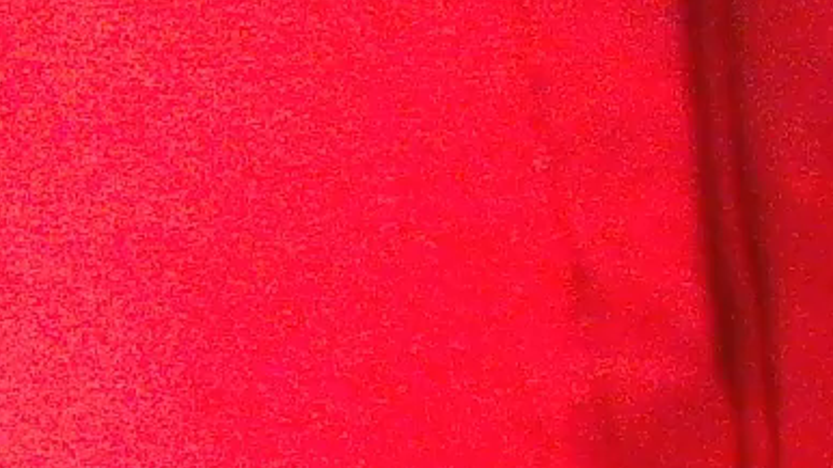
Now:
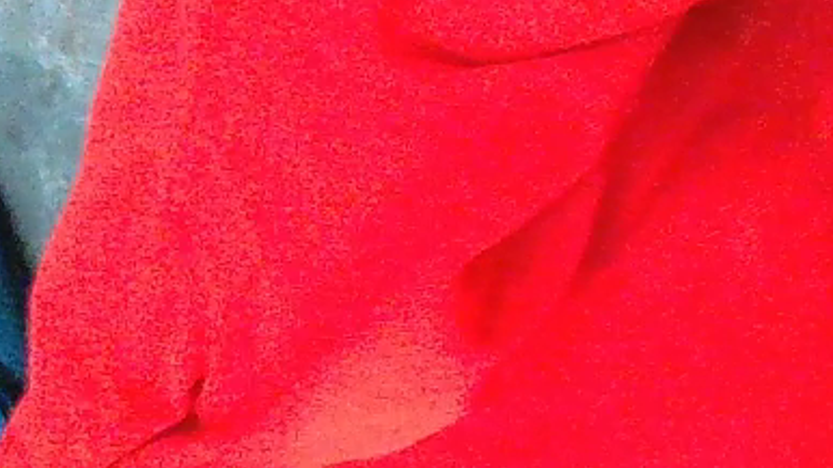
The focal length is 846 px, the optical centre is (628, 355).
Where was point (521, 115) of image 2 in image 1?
out of view
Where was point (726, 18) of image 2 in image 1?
out of view
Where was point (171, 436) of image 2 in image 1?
out of view
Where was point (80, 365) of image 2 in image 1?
out of view
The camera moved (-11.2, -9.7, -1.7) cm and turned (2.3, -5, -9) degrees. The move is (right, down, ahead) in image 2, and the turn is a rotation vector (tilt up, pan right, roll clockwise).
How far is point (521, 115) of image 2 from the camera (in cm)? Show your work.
Same point in image 1: out of view, so can't triangulate
Depth ~ 13.1 cm
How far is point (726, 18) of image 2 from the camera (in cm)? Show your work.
Same point in image 1: out of view, so can't triangulate
Depth ~ 11.6 cm
